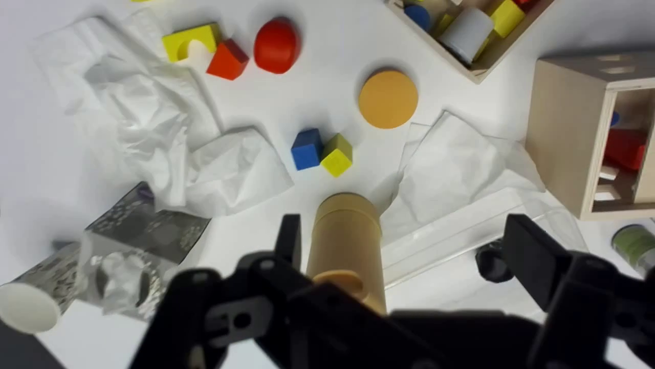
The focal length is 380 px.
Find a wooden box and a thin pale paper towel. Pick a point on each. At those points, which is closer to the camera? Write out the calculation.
Wooden box: at (587, 87), depth ≈ 36.2 cm
Thin pale paper towel: at (133, 100), depth ≈ 46.0 cm
Compare the depths: 36.2 < 46.0
Closer: wooden box
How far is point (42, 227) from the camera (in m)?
0.593
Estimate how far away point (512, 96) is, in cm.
46.8
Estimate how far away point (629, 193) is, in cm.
41.3
